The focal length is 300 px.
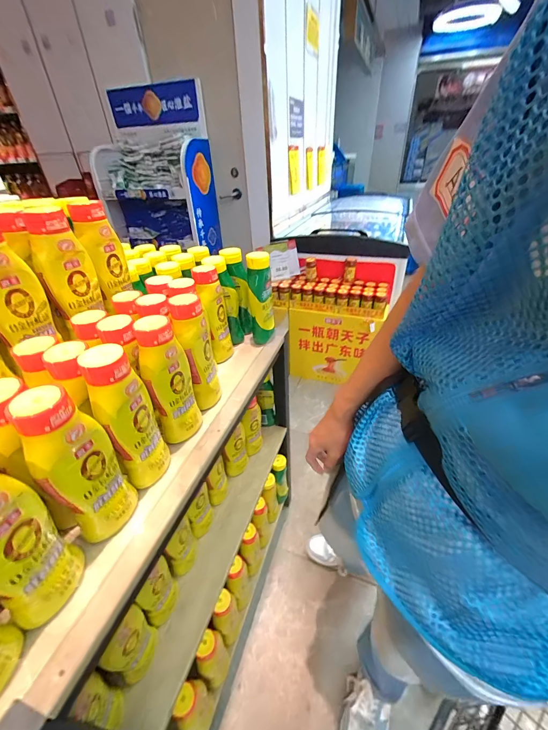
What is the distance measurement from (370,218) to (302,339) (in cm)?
144.3

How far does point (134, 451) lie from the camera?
1.368 feet

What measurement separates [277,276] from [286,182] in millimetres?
704

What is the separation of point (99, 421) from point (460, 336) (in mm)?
409

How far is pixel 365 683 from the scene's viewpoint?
0.798m

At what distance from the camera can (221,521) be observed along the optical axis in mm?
773

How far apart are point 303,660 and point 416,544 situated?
0.933 metres

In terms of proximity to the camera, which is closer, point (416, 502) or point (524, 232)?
point (524, 232)

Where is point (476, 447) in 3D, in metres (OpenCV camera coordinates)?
(0.148, 0.061, 0.219)

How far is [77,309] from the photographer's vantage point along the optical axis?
478 millimetres

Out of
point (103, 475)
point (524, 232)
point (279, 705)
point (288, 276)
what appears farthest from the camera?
point (288, 276)

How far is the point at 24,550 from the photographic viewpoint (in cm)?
29.1

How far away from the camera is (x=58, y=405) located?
0.990ft

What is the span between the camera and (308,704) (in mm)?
836

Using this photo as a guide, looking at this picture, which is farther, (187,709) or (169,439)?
(187,709)

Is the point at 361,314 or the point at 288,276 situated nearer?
the point at 361,314

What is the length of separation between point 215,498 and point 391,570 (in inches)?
20.77

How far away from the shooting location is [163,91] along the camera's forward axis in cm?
147.2

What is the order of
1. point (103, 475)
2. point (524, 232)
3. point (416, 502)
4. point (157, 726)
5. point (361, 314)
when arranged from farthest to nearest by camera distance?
1. point (361, 314)
2. point (157, 726)
3. point (103, 475)
4. point (416, 502)
5. point (524, 232)

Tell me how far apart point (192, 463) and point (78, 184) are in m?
2.184

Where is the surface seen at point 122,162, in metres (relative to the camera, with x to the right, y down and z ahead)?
(-0.834, -1.115, 1.651)

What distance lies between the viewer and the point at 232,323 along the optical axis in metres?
0.749

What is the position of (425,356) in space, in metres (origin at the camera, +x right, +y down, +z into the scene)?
(0.146, -0.008, 0.288)
